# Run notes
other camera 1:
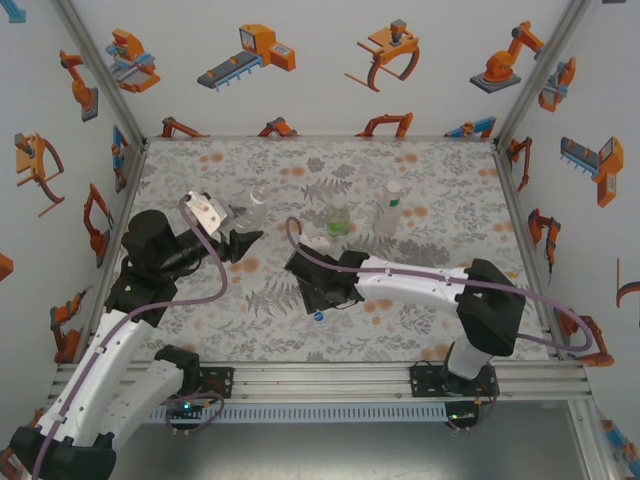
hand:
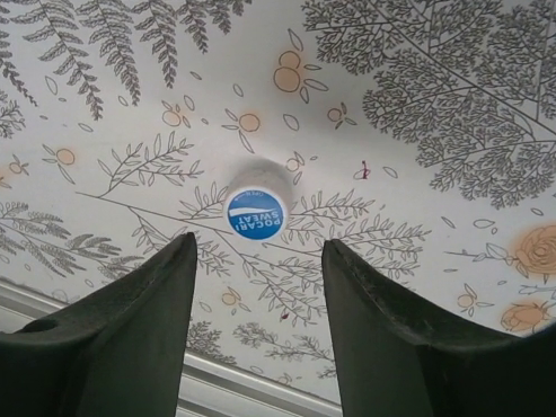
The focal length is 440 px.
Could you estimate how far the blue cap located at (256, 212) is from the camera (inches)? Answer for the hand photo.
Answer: about 7.5 inches
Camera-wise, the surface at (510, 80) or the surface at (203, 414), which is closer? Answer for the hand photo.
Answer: the surface at (510, 80)
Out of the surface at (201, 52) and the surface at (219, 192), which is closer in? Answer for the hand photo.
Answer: the surface at (201, 52)
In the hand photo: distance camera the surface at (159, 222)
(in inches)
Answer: about 8.4 inches
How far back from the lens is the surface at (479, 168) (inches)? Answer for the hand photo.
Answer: about 7.4 inches
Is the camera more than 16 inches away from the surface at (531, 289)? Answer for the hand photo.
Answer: no
